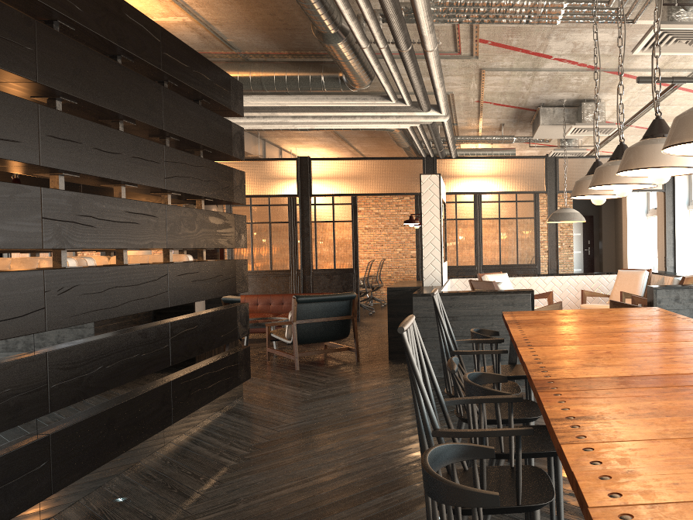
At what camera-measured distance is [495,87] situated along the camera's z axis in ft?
23.8

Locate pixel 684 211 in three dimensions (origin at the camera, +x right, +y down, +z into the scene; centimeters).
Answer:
(586, -86, 1033)

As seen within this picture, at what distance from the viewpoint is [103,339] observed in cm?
399

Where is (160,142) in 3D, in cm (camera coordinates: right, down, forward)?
(-123, -81, 504)

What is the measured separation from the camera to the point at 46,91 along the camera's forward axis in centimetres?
371

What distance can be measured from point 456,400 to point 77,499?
7.89 feet

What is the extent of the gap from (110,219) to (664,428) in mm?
3364

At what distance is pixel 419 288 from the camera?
746cm

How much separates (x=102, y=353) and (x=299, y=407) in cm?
192

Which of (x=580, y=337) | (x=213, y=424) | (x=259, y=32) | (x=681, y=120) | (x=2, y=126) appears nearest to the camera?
(x=681, y=120)

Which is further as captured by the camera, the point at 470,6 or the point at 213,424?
the point at 213,424

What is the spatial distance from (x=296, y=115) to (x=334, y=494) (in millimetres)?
4984

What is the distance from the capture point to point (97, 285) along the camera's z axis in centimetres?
394

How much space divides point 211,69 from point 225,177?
0.84 meters

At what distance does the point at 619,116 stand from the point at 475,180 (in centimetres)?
723

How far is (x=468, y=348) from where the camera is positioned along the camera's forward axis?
6.20 metres

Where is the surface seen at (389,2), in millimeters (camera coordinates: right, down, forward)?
(250, -1506, 3861)

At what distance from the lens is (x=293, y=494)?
11.7 ft

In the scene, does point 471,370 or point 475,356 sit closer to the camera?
point 475,356

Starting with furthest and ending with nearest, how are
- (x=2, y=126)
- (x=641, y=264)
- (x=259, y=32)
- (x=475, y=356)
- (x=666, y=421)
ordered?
(x=641, y=264)
(x=259, y=32)
(x=475, y=356)
(x=2, y=126)
(x=666, y=421)

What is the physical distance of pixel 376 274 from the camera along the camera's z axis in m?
14.4

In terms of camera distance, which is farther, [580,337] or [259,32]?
[259,32]

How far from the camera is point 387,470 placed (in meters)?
3.76
